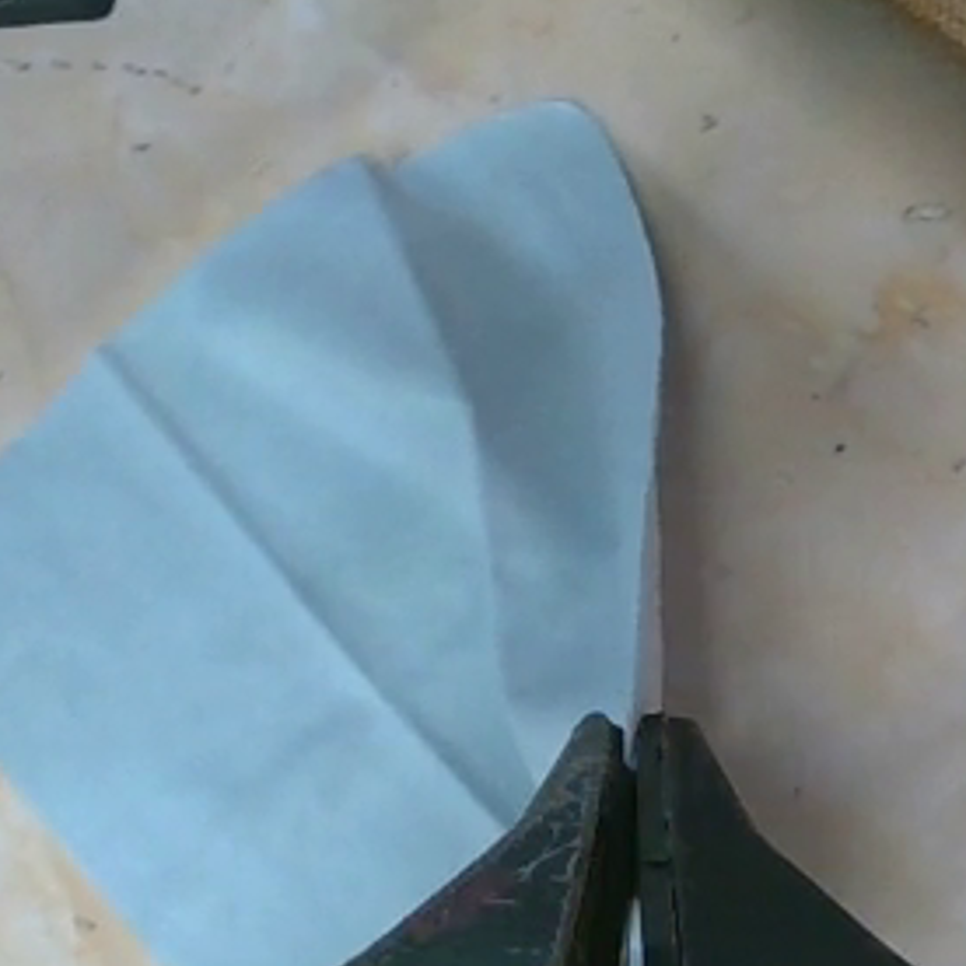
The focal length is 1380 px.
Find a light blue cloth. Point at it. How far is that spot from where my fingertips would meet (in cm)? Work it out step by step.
Where the fingertips would meet: pixel (647, 747), depth ~ 14.9 cm
Light blue cloth: pixel (281, 610), depth ~ 19.7 cm
Ahead = object depth - fingertip depth = 19.7 - 14.9 = 4.8 cm
Right of the fingertips ~ -5.4 cm
Down from the fingertips ~ -1.3 cm
Total distance = sqrt(ahead**2 + right**2 + down**2) = sqrt(4.8**2 + (-5.4)**2 + (-1.3)**2) = 7.3 cm
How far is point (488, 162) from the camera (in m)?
0.204
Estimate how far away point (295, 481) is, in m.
0.199
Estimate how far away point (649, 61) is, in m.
0.204
